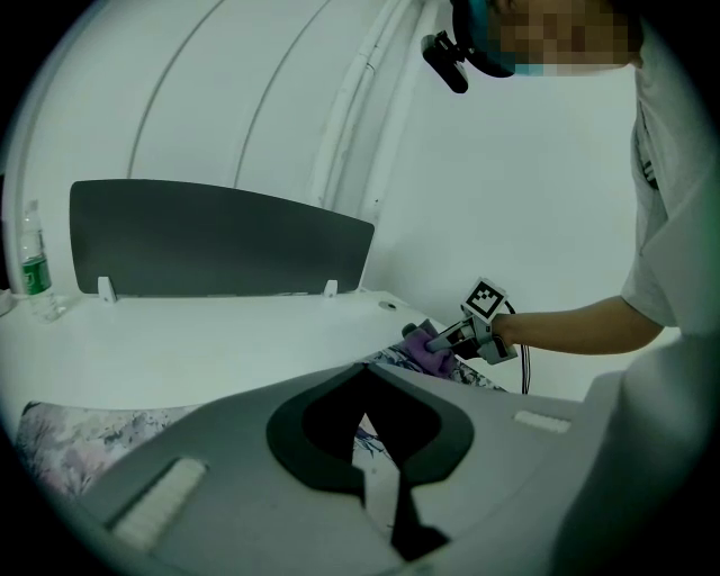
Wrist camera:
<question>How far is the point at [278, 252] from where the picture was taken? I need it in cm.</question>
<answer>Approx. 38.3 cm.</answer>
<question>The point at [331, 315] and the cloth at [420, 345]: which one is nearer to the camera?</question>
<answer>The cloth at [420, 345].</answer>
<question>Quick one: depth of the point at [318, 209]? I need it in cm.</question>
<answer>Approx. 39.8 cm.</answer>
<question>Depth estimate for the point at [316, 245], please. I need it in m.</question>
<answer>Approx. 0.437 m.</answer>
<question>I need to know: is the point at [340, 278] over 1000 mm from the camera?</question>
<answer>No.</answer>
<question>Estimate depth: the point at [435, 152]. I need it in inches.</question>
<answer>Approx. 21.4 in.</answer>
